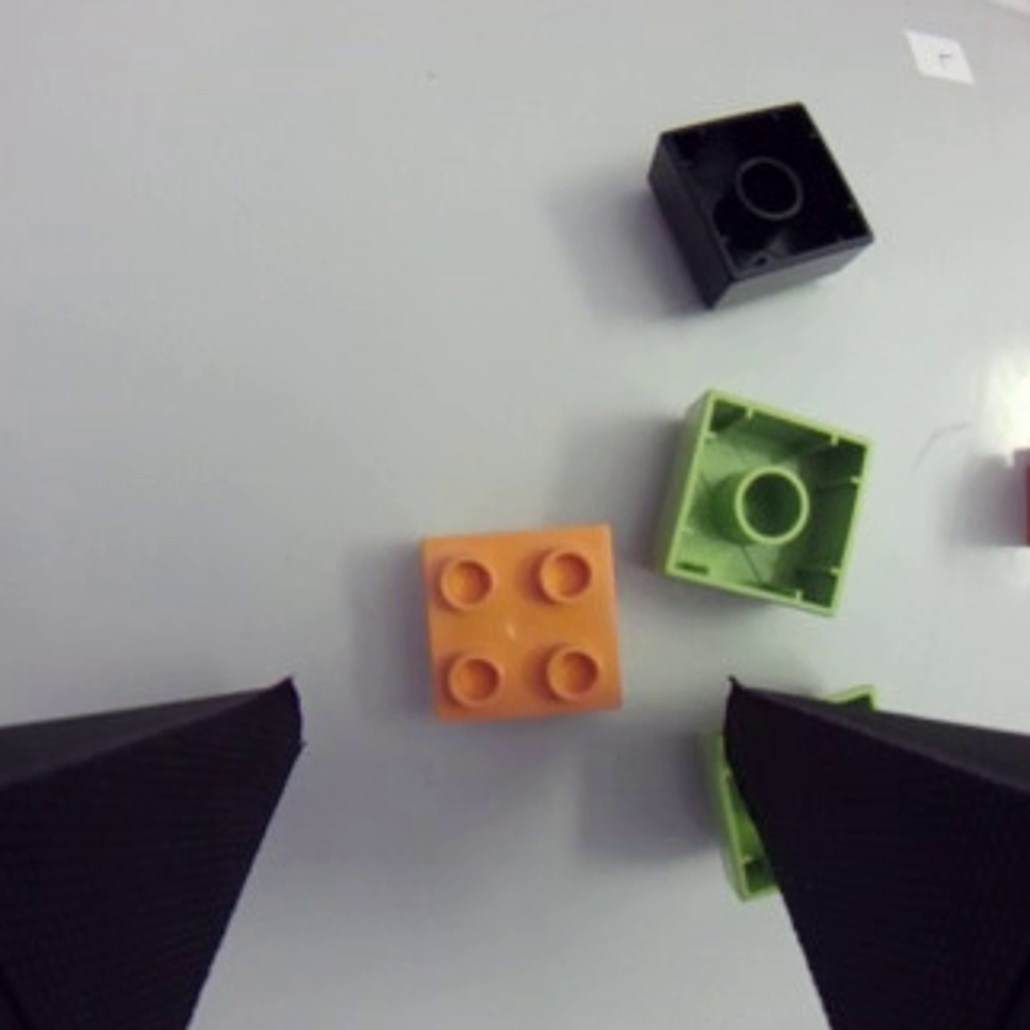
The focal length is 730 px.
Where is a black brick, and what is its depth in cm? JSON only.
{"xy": [762, 203], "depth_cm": 12.4}
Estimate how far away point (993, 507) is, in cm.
13.4
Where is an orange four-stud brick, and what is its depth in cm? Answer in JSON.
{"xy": [522, 618], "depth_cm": 11.7}
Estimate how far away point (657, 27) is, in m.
0.140
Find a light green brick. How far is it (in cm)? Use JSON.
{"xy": [762, 500], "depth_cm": 12.2}
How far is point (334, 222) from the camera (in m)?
0.140
